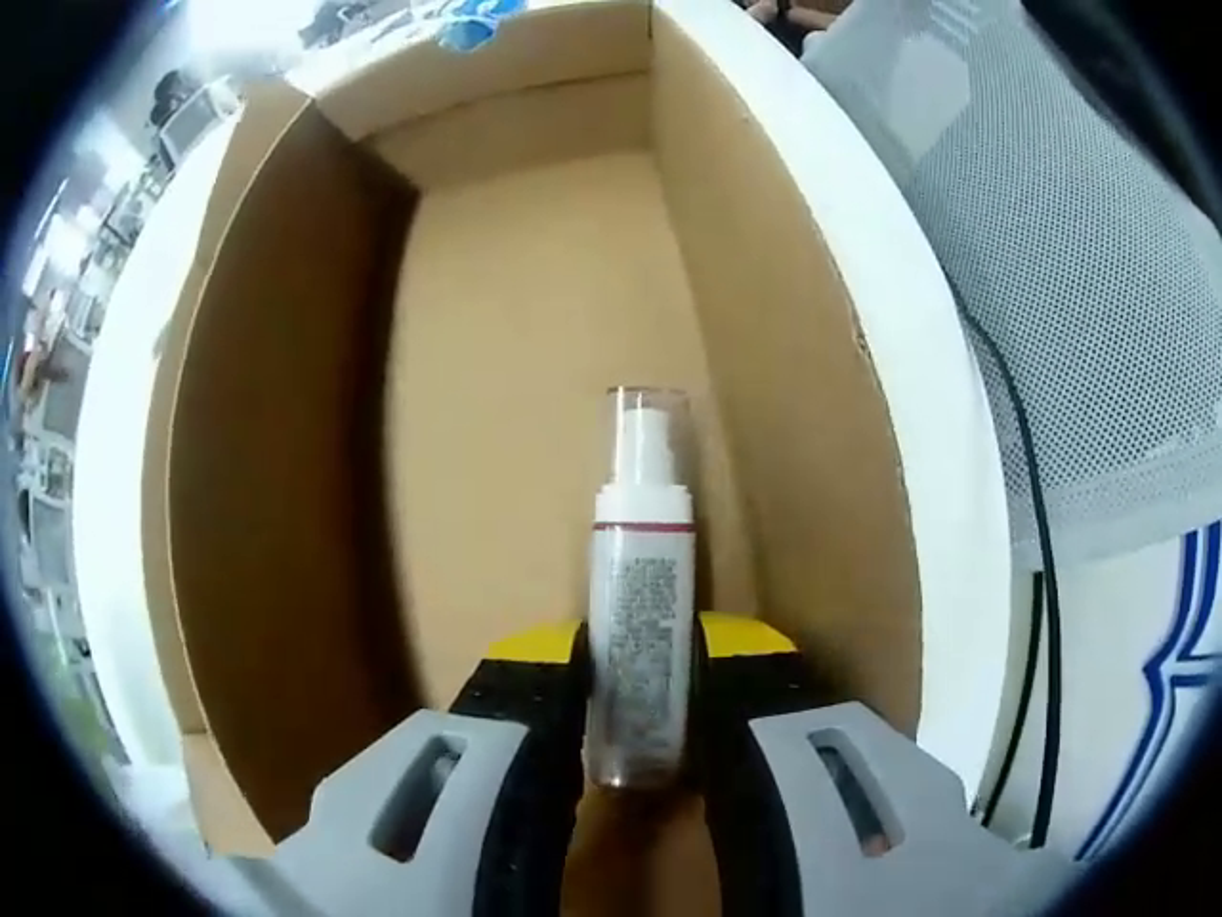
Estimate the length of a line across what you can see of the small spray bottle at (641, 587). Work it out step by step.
Actual span ≈ 2.8 cm
Opposite edges: (590, 586), (691, 589)
Span in pixels = √((691 - 590)² + (589 - 586)²) = 101 px
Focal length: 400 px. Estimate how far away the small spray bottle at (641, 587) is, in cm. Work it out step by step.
Distance from the camera = focal length · actual span / span in pixels = 400 · 2.8 / 101 = 11.1 cm
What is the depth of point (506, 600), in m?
0.130
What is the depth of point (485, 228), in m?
0.162
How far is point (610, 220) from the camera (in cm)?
16.2
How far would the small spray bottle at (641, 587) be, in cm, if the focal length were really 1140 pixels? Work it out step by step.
Distance from the camera = focal length · actual span / span in pixels = 1140 · 2.8 / 101 = 31.6 cm
